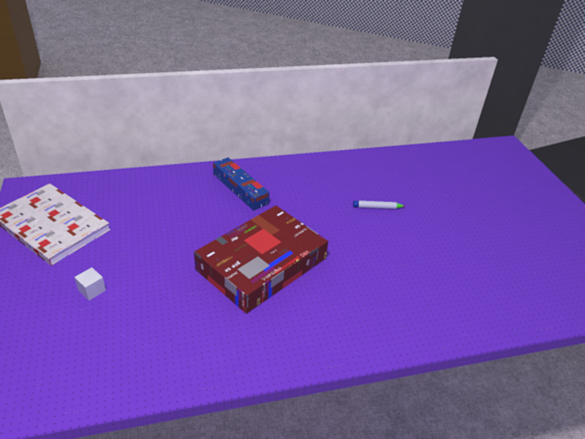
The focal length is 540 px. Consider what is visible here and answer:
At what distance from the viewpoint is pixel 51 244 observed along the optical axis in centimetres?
106.1

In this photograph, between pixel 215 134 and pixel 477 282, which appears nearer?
pixel 477 282

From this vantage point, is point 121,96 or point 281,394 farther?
point 121,96

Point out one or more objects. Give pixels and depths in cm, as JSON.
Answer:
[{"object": "marker", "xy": [376, 205], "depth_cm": 123.3}, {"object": "block", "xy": [90, 284], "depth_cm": 96.8}, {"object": "box", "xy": [260, 257], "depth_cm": 102.4}]

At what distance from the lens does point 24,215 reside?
112.2cm

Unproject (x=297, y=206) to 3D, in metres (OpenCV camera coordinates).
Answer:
(0.011, -0.029, 1.231)

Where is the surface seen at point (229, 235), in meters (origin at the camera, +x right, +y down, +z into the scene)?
(-0.123, 0.032, 1.066)

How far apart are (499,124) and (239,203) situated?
1.601 meters

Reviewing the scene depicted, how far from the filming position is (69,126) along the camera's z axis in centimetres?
140.9

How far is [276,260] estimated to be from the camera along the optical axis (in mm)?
1021

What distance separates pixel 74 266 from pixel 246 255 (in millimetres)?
335

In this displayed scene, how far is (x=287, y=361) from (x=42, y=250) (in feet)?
1.731

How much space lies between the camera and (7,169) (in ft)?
7.543

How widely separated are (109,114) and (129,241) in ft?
1.526

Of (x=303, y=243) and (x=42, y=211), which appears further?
(x=42, y=211)

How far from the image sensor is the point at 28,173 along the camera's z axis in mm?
1466

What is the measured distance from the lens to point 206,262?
1007 millimetres

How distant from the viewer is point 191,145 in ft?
5.029
